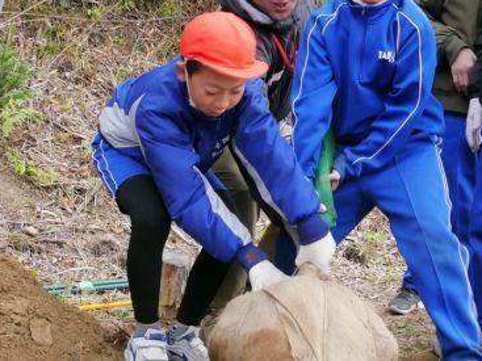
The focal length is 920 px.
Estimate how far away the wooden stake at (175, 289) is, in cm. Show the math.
Edge pixels: (177, 251), (171, 320)
Real span ≈ 32.2 cm
Span in the image = √((177 − 171)² + (320 − 251)²) = 69 px
Distance = focal length × real span ÷ span in the image = 920 × 32.2 ÷ 69 = 429.3 cm
